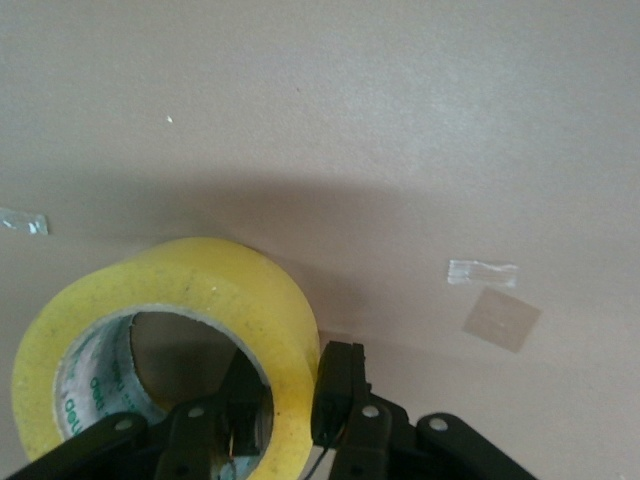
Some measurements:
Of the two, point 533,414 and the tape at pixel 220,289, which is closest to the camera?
The tape at pixel 220,289
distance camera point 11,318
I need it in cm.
Roughly 18.4 cm
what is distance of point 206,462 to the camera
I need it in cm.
Roughly 8.3 cm
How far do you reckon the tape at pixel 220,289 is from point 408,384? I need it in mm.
Roughly 112 mm
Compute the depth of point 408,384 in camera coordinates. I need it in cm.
Roughly 18.5 cm
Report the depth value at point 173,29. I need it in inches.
Roughly 6.2 in
